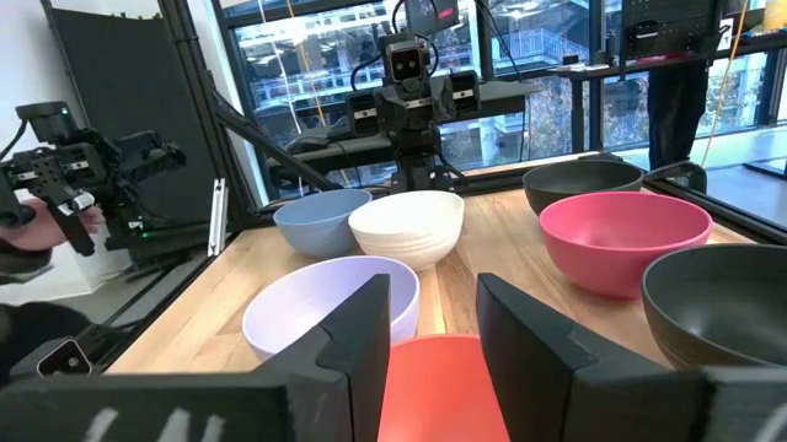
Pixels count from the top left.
Looking at the red bowl @ <610, 231>, you'd find the gripper off to the left in this shot.
Horizontal move in the image needed to bring the black bowl @ <715, 286> to the lavender bowl @ <296, 301>: left.
Looking at the image, the red bowl @ <610, 231> is positioned relative to the lavender bowl @ <296, 301> in this vertical direction: up.
